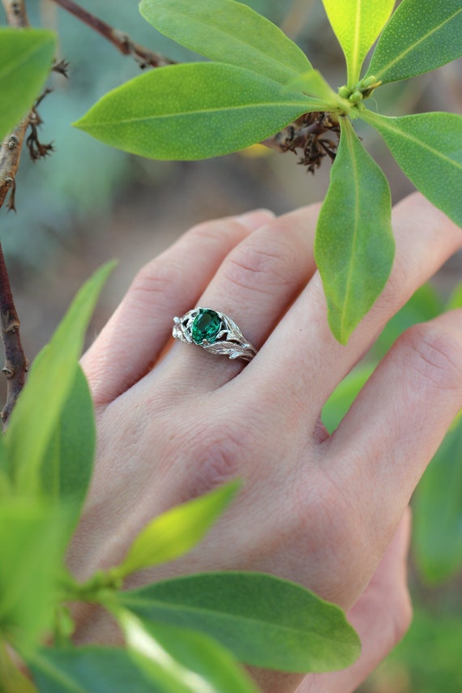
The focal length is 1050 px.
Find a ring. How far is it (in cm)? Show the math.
Pixel: (213, 333)
Edges: (173, 318), (256, 352)
Span in pixels = sqrt((256 - 173)**2 + (352 - 318)**2) = 90 px
Actual span ~ 2.2 cm
Depth = focal length * actual span / span in pixels = 1050 * 2.2 / 90 = 25.7 cm
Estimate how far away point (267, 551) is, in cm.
23.5
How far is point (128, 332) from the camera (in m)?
0.29
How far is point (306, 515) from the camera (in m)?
0.24
